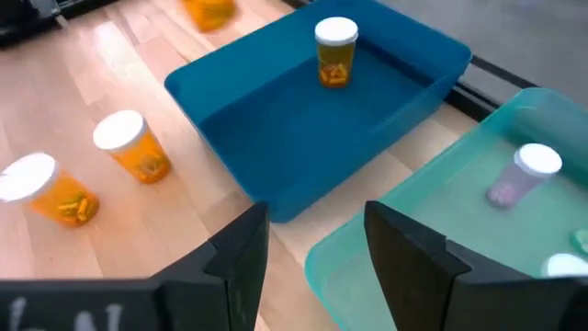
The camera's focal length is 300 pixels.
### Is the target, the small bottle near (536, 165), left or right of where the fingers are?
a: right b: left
a: right

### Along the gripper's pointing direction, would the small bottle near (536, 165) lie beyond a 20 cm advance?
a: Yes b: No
b: No

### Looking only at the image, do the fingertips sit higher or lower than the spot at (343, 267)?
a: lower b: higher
b: higher

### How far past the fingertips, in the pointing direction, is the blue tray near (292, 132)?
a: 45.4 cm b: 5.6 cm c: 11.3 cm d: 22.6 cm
d: 22.6 cm

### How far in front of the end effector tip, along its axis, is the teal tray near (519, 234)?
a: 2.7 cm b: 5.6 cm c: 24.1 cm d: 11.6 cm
d: 11.6 cm

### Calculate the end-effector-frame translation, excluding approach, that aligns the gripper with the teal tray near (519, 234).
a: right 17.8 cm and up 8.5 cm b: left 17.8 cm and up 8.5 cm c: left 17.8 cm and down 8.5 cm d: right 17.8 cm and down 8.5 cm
d: right 17.8 cm and down 8.5 cm

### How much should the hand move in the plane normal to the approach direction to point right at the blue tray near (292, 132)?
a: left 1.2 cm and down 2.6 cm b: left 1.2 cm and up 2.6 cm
a: left 1.2 cm and down 2.6 cm

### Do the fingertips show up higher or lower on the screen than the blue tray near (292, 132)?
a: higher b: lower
b: lower

